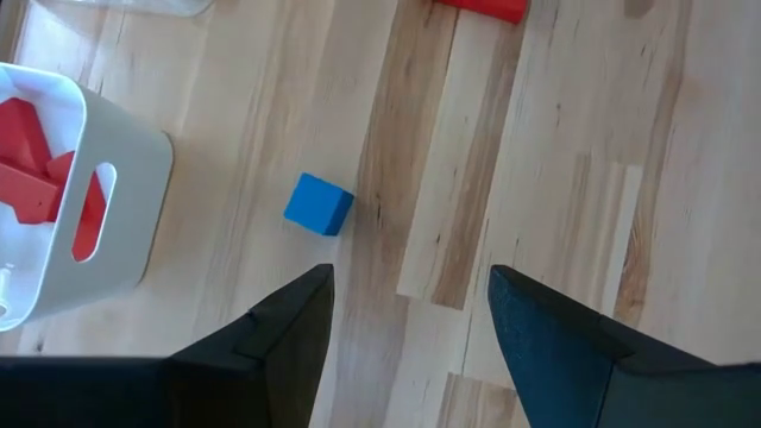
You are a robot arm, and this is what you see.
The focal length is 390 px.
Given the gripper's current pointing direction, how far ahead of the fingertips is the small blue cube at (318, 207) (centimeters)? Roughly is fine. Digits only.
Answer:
13
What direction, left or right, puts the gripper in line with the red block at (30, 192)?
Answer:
left
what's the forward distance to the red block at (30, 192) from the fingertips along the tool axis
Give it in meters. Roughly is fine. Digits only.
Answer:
0.15
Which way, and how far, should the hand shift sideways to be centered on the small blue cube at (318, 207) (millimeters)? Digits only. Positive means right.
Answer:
-50
